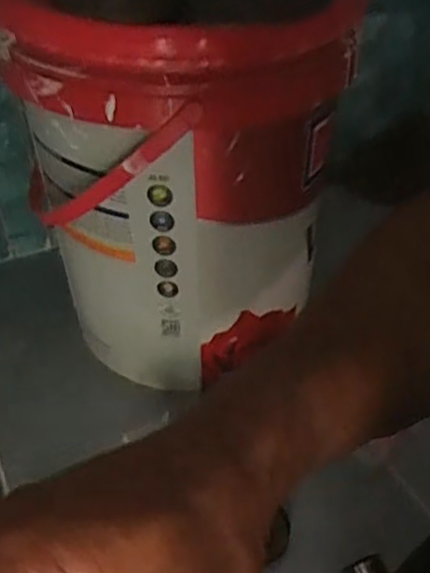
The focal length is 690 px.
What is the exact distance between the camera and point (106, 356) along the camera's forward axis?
752mm

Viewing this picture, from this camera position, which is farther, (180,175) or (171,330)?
(171,330)

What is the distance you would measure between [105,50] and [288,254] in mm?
263

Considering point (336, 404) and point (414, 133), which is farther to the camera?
point (414, 133)

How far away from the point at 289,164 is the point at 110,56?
7.17 inches

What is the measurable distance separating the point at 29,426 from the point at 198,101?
38.6cm

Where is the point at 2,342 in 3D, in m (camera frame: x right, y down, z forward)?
(-0.232, 0.063, 0.769)

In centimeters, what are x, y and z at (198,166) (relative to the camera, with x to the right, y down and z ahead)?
(-1.3, -9.2, 55.0)

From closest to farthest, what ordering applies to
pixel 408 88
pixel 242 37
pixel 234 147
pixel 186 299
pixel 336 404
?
pixel 336 404
pixel 242 37
pixel 234 147
pixel 186 299
pixel 408 88

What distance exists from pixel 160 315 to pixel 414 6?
1.988 feet

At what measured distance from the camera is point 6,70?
0.57 metres

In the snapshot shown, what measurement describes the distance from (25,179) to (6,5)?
0.35 m

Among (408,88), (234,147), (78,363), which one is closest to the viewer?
(234,147)

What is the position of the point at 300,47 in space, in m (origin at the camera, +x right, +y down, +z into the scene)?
(0.063, -0.174, 0.525)

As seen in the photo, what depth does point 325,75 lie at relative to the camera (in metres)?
0.57

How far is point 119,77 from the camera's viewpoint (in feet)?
1.64

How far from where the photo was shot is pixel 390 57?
3.290 ft

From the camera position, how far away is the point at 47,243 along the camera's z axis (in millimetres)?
905

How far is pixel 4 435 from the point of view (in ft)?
2.32

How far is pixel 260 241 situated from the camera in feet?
2.06

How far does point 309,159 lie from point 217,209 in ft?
0.33

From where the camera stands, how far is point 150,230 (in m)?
0.60

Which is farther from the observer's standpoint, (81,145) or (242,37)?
(81,145)
